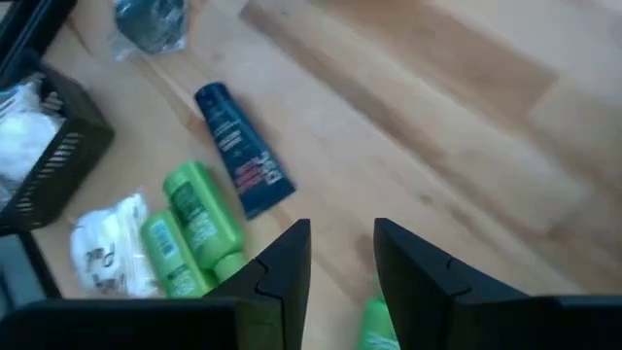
What's the real length of the dark navy plastic tube, longest dimension? Measure in meters. Answer: 0.104 m
How wide should I open the fingers to get around the dark navy plastic tube? Measure in meters. Answer: 0.033 m
depth from camera for the dark navy plastic tube
Measure in meters. Answer: 0.231 m
